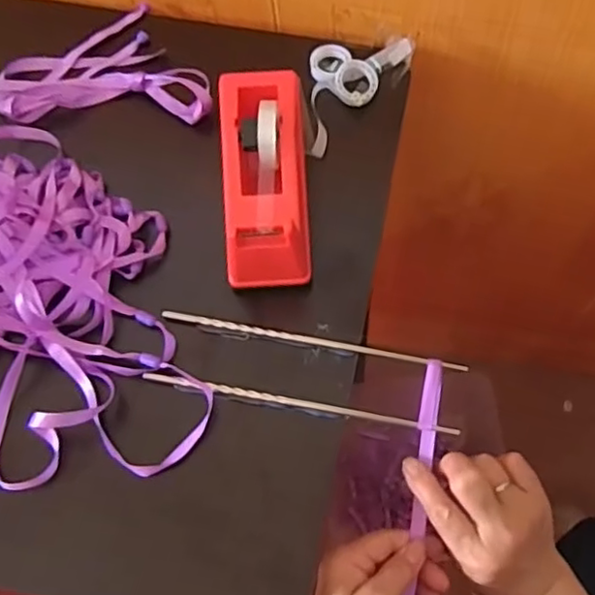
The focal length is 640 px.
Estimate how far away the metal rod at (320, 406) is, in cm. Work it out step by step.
Opposite edges: (142, 376), (460, 434)
Physical size ≈ 22.4 cm
Size in pixels = √((460 - 142)² + (434 - 376)²) = 323 px
Depth = focal length × physical size / size in pixels = 640 × 22.4 / 323 = 44.4 cm
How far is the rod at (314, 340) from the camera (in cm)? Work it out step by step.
Opposite edges: (160, 315), (467, 370)
Physical size ≈ 22.7 cm
Size in pixels = √((467 - 160)² + (370 - 315)²) = 312 px
Depth = focal length × physical size / size in pixels = 640 × 22.7 / 312 = 46.6 cm
